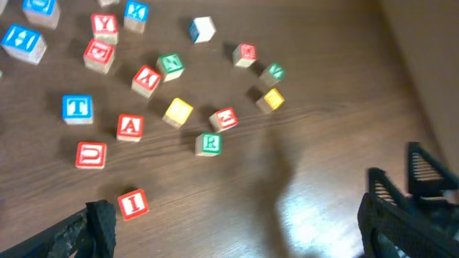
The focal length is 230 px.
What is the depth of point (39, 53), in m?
0.305
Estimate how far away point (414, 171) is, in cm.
34.8
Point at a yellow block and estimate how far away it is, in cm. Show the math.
Pixel: (179, 110)
Endpoints: (173, 120), (185, 101)
Size in pixels = √((185 − 173)² + (120 − 101)²) = 22 px
Physical size ≈ 3.4 cm
Depth = focal length × physical size / size in pixels = 230 × 3.4 / 22 = 35.5 cm
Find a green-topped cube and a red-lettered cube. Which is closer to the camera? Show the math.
Green-topped cube: at (169, 64), depth ≈ 35.8 cm
Red-lettered cube: at (133, 201), depth ≈ 29.5 cm
Compare the depths: 29.5 < 35.8
Closer: red-lettered cube
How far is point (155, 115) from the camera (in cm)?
36.4
